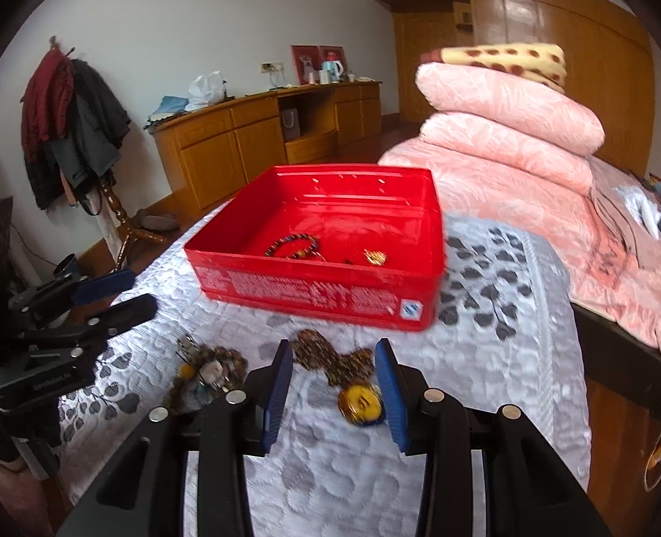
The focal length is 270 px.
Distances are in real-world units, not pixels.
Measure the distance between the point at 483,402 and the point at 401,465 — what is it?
3.12 inches

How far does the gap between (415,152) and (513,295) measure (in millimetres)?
664

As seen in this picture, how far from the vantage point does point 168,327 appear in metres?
0.250

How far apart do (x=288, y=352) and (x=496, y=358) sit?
0.600 ft

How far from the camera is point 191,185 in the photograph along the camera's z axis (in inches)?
54.42

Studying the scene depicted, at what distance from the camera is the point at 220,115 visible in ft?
4.339

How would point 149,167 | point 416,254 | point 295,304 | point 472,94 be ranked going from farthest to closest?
1. point 149,167
2. point 472,94
3. point 416,254
4. point 295,304

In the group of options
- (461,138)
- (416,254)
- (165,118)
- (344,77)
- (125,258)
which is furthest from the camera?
(344,77)

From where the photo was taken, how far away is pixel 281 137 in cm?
173.6

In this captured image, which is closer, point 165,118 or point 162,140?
point 165,118

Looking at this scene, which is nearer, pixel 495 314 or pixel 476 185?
pixel 495 314

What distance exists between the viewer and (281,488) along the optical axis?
0.431 ft

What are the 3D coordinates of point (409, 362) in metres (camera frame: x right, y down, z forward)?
(0.064, 0.076, 0.200)

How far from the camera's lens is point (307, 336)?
220 mm

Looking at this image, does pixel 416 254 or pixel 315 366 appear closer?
pixel 315 366

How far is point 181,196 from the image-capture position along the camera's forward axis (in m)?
1.579

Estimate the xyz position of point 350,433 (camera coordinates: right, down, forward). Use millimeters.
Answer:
(13, 115, 161)

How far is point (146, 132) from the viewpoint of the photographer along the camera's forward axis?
1.326m

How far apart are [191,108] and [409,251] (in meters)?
1.711

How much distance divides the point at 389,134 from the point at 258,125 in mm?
1778

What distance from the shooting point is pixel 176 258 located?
34.9 cm

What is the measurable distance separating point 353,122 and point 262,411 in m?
2.621

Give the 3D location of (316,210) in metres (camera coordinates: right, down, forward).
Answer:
(-0.021, -0.089, 0.405)
